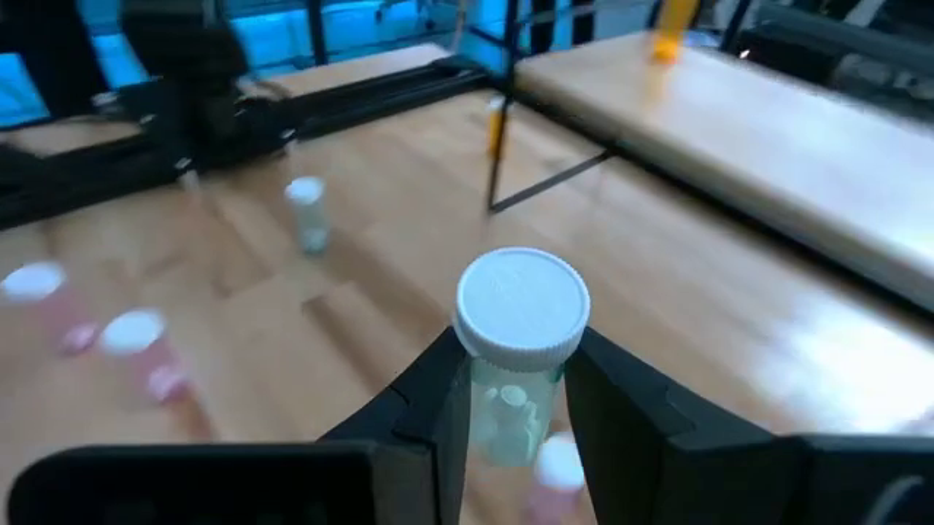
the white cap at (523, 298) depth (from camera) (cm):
9
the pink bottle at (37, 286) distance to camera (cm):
28
